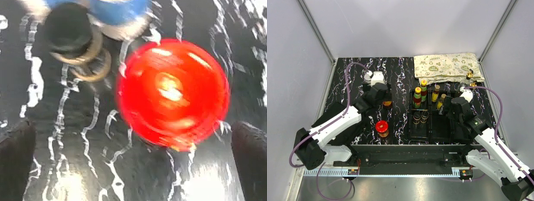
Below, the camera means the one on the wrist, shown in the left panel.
Comparing the small black-capped bottle at pixel (x=69, y=28) and the red lid at pixel (x=173, y=93), the smaller distance from the camera belongs to the red lid.
Comparing the point at (x=131, y=12) and the point at (x=47, y=57), the smaller distance from the camera belongs to the point at (x=131, y=12).
Comparing the point at (x=108, y=142) and the point at (x=14, y=131), the smaller distance from the camera belongs to the point at (x=14, y=131).
Comparing the point at (x=66, y=18) and the point at (x=176, y=119), the smaller distance from the camera belongs to the point at (x=176, y=119).
The small black-capped bottle at pixel (x=69, y=28) and the red lid at pixel (x=173, y=93) sit about 10 cm from each other.
From the look of it, the point at (x=218, y=166) is 33 cm from the camera.
The point at (x=176, y=119) and the point at (x=47, y=57) sit about 20 cm from each other.
Taking depth into account, the point at (x=108, y=142) and the point at (x=14, y=131) are 21 cm apart.
